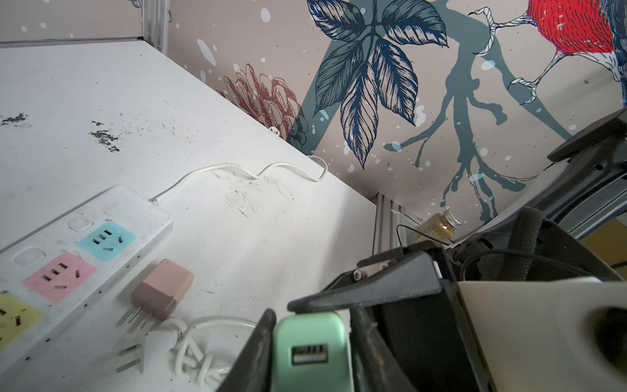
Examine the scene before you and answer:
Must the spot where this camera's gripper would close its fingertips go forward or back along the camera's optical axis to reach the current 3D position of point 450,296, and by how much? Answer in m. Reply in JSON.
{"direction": "forward", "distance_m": 0.023}

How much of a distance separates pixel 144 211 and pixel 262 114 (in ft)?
1.380

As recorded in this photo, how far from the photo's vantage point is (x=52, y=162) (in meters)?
0.280

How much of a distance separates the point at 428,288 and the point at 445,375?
40 millimetres

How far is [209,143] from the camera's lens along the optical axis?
0.434m

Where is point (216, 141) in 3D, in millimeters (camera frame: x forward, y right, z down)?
(447, -194, -95)

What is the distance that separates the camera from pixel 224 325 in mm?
262

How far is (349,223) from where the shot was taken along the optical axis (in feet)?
1.605

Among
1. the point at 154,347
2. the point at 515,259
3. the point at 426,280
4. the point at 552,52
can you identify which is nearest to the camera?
the point at 426,280

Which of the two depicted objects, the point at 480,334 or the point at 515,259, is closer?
the point at 480,334

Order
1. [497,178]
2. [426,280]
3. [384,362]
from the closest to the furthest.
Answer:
1. [384,362]
2. [426,280]
3. [497,178]

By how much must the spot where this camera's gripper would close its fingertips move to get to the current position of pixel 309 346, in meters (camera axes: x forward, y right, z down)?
(-0.019, 0.000, -0.001)

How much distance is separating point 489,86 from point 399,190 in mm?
286

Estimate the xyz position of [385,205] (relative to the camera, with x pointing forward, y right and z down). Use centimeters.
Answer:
(60.8, 20.2, 3.8)

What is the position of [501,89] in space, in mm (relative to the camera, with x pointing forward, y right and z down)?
(421, 363, -183)

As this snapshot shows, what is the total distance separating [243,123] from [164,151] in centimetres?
20.0

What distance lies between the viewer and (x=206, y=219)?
0.333m

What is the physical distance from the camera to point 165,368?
0.216 metres

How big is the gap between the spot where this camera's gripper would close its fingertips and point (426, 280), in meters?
0.063

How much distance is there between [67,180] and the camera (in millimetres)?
276

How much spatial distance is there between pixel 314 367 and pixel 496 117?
56.7 cm

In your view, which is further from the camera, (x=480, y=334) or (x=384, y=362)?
(x=480, y=334)

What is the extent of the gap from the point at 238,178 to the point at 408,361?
1.198 ft

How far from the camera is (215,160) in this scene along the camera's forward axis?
414 millimetres

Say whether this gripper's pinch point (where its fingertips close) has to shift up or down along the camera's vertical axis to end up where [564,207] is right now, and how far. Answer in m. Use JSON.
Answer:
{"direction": "up", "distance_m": 0.035}

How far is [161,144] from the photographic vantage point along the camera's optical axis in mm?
378

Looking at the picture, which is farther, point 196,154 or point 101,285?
point 196,154
